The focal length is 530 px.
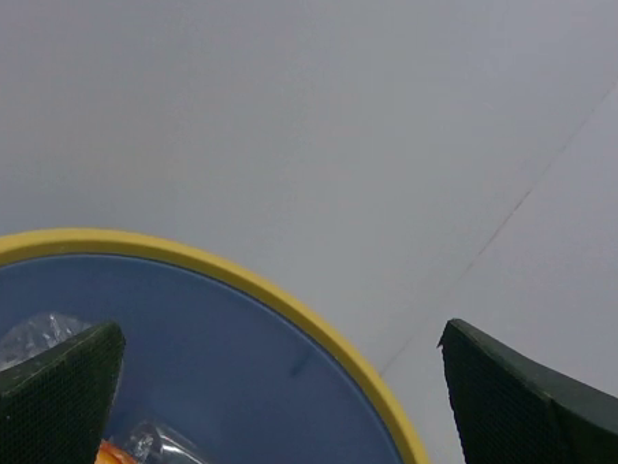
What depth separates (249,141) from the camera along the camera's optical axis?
34.6 cm

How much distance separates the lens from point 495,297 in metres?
0.642

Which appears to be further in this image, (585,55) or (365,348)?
(365,348)

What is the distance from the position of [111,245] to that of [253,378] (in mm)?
117

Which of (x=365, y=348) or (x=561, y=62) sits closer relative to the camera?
(x=561, y=62)

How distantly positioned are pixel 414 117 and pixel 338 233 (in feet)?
0.372

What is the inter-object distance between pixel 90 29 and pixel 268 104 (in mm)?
115

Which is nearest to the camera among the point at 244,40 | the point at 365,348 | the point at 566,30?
the point at 244,40

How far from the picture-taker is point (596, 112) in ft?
1.924

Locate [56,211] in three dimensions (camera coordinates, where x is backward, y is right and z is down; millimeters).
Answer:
(-297, -141, -11)

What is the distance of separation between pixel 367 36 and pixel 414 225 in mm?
219

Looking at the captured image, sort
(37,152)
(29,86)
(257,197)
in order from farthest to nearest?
(257,197), (37,152), (29,86)

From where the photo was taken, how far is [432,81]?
16.24 inches

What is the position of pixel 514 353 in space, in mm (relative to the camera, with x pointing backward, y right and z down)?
(-115, 45, 27)

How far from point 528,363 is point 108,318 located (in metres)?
0.238

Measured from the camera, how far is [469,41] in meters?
0.411

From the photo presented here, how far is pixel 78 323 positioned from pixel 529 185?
1.677ft

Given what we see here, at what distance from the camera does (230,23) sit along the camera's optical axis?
292 mm

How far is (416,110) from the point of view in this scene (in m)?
0.421

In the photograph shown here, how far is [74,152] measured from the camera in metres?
0.283

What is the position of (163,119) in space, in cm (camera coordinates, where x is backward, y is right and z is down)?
(-30.2, -8.1, -6.2)

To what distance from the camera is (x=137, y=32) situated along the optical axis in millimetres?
266

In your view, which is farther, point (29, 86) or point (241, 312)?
point (241, 312)
